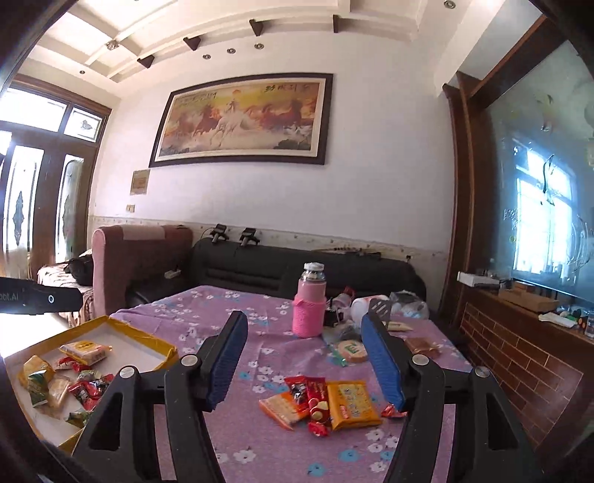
1. Tell me the distance from the camera to the wafer pack at pixel (282, 407). (in m)
Roughly 0.279 m.
2. Out of the point at (462, 276) and the orange biscuit pack at pixel (351, 402), which one is the farther away?
That would be the point at (462, 276).
3. Can you tell if the point at (455, 219) is more than 0.89 m away from the camera? Yes or no?
Yes.
